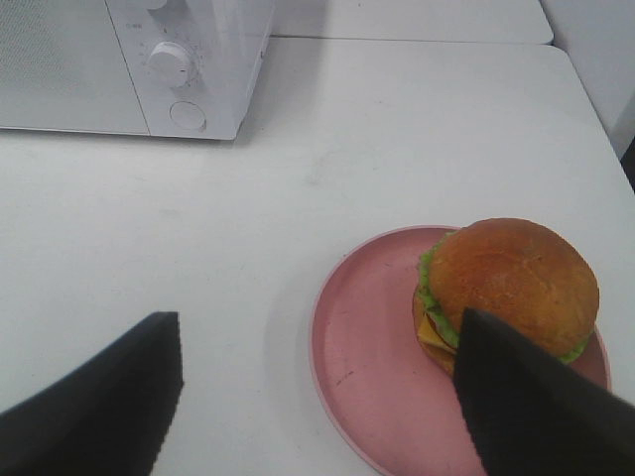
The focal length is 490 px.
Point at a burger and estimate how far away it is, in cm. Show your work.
Position in the image: (513, 281)
Edges: (413, 302), (597, 284)
Apparent size = sqrt((597 - 413)**2 + (302 - 284)**2) = 185 px
Real size ~ 12.0 cm
Depth = focal length * real size / apparent size = 490 * 12.0 / 185 = 31.8 cm
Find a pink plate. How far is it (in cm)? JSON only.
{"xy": [362, 347], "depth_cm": 38.3}
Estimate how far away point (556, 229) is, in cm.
46.9
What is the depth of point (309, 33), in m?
0.71
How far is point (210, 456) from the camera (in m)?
0.34
